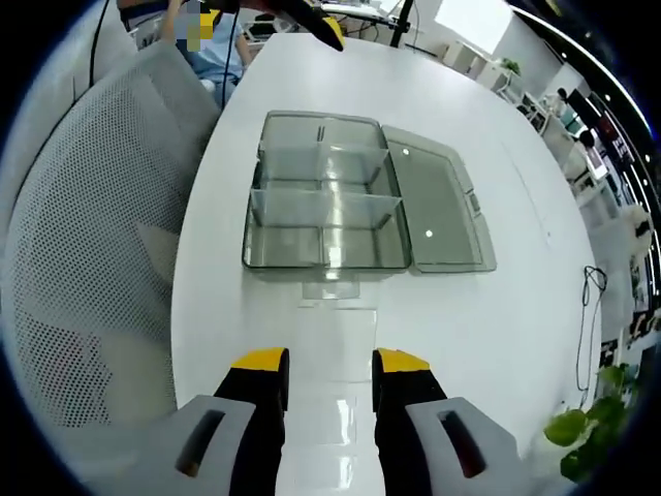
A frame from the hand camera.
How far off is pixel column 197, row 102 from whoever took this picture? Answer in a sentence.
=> The depth at pixel column 197, row 102 is 198 mm.
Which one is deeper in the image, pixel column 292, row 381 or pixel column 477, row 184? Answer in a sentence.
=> Depth comparison of pixel column 477, row 184 and pixel column 292, row 381: the farther is pixel column 477, row 184.
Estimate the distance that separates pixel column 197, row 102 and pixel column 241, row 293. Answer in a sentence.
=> The distance of pixel column 197, row 102 from pixel column 241, row 293 is about 257 mm.
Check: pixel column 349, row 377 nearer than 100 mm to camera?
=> No
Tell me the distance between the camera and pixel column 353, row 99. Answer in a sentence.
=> The distance from the camera to pixel column 353, row 99 is 282 mm.
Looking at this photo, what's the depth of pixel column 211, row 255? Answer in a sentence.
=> The depth at pixel column 211, row 255 is 171 mm.
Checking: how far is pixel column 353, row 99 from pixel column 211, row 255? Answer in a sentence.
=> Going straight from pixel column 353, row 99 to pixel column 211, row 255 covers 302 mm.
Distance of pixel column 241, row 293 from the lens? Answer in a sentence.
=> Measured from the camera, pixel column 241, row 293 is 165 mm away.
